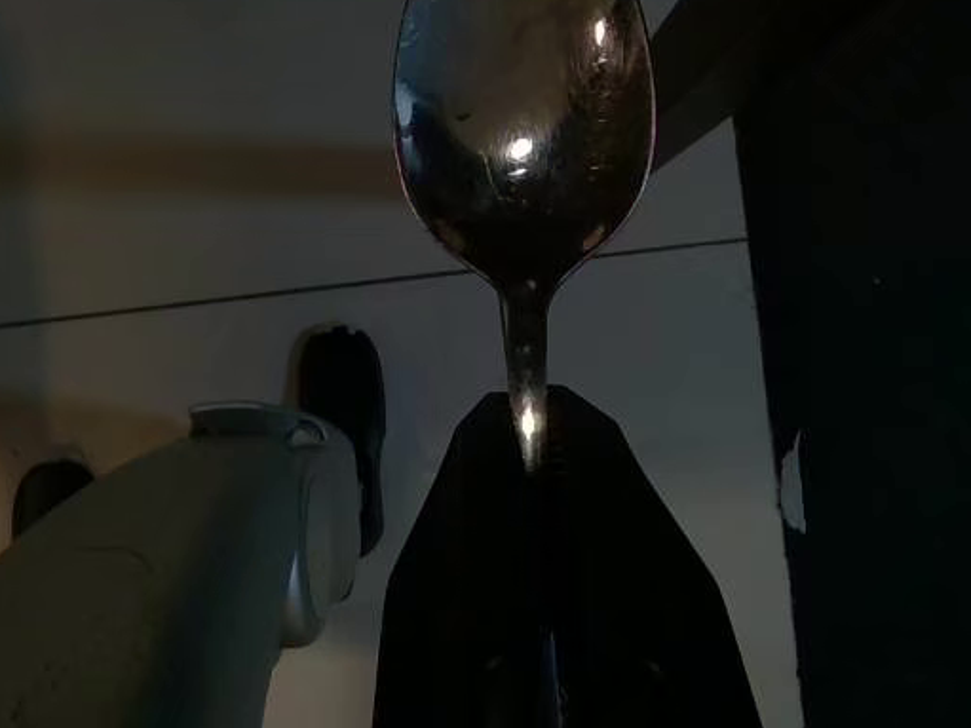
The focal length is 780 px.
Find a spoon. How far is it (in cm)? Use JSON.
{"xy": [523, 92], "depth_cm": 10.6}
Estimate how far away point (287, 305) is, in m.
0.650
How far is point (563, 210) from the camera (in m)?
0.107
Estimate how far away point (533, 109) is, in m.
0.106
